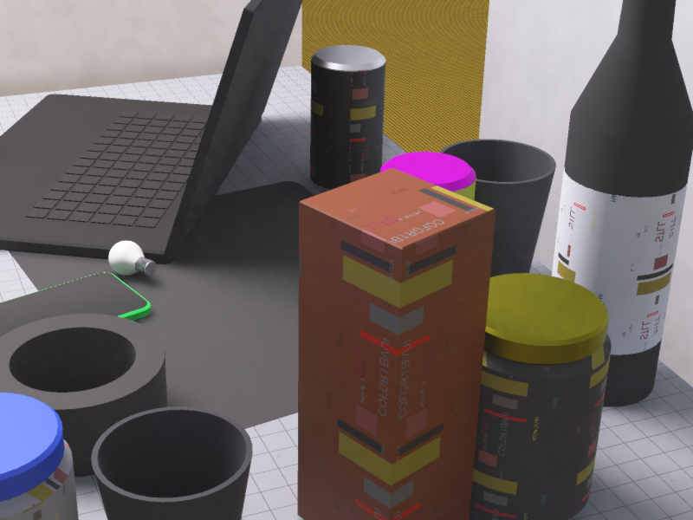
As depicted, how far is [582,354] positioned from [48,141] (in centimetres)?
68.6

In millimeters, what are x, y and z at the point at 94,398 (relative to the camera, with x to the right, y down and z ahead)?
(-146, 80, 688)

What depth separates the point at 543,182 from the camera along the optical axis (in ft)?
2.818

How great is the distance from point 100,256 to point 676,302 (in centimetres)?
61.0

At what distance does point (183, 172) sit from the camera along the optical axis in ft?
3.550

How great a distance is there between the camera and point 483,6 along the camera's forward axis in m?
5.084

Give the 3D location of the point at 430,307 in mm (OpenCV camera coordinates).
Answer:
(40, 23, 571)

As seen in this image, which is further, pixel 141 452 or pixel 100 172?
pixel 100 172

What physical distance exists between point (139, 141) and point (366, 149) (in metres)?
0.236

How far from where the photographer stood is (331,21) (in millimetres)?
4825

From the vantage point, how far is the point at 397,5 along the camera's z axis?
5065mm

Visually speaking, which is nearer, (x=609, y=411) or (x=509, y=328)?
(x=509, y=328)

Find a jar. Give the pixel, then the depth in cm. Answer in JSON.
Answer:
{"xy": [539, 399], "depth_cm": 62.1}

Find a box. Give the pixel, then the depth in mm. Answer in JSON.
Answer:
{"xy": [390, 348], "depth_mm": 568}

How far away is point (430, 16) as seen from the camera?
491.7 centimetres

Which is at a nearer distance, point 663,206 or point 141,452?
point 141,452

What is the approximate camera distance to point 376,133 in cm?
106.1

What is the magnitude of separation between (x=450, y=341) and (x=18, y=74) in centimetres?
87.2

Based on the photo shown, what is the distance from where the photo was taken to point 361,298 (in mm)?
572
